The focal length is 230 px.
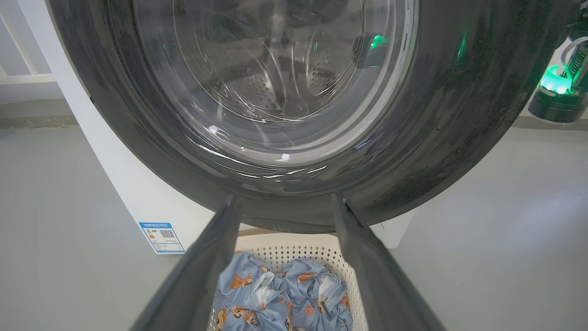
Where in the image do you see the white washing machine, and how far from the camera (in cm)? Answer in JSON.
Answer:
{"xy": [137, 192], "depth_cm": 41.7}

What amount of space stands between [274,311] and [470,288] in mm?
438

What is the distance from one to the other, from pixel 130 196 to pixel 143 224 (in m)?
0.082

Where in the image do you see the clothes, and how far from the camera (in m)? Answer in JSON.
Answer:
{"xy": [280, 299], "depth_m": 0.408}

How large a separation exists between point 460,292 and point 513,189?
0.535m

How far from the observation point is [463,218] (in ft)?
2.160

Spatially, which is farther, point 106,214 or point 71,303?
point 106,214

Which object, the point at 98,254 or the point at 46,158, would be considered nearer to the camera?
the point at 98,254

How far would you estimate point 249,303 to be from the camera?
37.9 centimetres

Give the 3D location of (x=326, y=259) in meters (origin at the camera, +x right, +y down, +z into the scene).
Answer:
(0.069, 0.208, 0.476)

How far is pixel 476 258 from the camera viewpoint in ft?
1.794

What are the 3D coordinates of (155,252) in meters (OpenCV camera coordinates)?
(-0.325, 0.217, 0.528)

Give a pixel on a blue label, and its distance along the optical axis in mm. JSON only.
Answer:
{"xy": [161, 236], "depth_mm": 495}

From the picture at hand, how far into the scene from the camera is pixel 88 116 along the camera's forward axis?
0.326 meters

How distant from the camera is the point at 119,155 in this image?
14.44 inches

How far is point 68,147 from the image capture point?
96.9 cm

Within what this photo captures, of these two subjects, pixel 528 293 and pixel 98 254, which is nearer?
pixel 528 293

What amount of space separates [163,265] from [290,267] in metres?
0.305

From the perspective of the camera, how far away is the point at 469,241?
590 mm

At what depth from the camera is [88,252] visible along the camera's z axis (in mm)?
551
